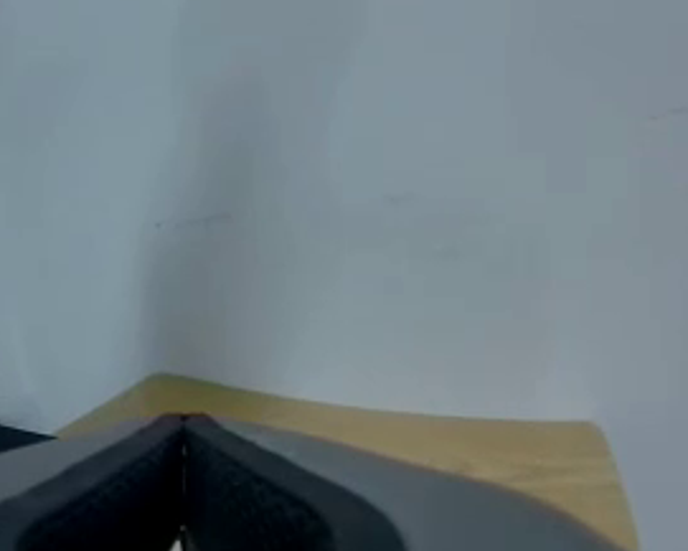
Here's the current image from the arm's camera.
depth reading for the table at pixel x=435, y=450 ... 40 cm
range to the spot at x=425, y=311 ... 43 cm
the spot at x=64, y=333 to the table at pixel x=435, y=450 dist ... 69 cm
